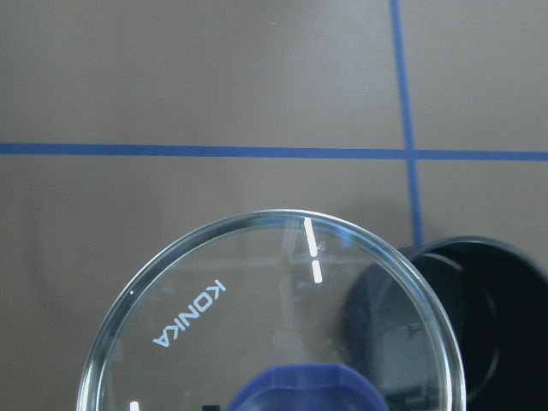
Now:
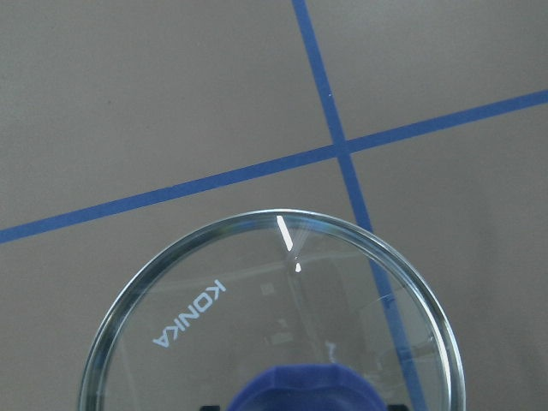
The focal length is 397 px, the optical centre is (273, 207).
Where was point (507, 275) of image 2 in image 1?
[81, 285]
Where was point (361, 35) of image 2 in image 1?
[32, 61]
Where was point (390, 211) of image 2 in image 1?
[3, 210]
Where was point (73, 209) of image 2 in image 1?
out of view
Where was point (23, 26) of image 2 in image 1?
out of view
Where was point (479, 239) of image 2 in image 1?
[69, 251]
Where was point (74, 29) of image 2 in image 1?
out of view
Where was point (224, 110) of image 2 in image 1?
out of view
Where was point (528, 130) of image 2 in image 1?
[141, 174]
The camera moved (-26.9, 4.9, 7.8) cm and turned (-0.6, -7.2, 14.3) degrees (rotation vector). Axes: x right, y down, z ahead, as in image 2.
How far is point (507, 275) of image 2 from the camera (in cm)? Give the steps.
In image 1: (81, 285)
Lens distortion: small
Without the rotation = (81, 285) rotated by (0.6, 7.2, -14.3) degrees = (162, 314)
Shift in x = 162 - 507 = -345 px
Pixels from centre = 162 - 273 = -111 px
Depth = (focal length × move right - pixels from centre × move ahead) / shift = (397 × (-26.9) - (-111) × 7.8) / (-345) = (-10679.3 - (-865.8)) / (-345) = -9813.5 / (-345) = 28.4 cm
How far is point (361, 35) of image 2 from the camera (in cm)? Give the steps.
In image 1: (32, 61)
Lens distortion: small
Without the rotation = (32, 61) rotated by (0.6, 7.2, -14.3) degrees = (68, 121)
Shift in x = 68 - 361 = -293 px
Pixels from centre = 68 - 273 = -205 px
Depth = (focal length × move right - pixels from centre × move ahead) / shift = (397 × (-26.9) - (-205) × 7.8) / (-293) = (-10679.3 - (-1599)) / (-293) = -9080.3 / (-293) = 31.0 cm
